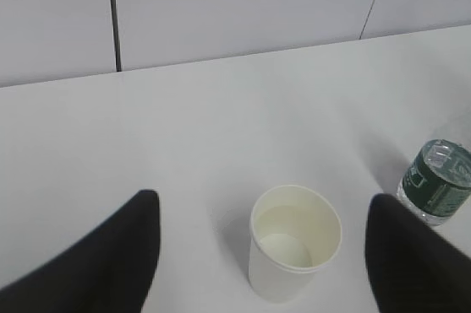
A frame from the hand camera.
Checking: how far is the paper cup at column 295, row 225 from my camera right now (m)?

0.369 m

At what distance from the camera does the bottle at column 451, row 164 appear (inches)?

15.5 in

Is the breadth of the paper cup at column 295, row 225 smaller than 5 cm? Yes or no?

no

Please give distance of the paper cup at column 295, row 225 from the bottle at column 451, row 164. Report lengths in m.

0.159 m

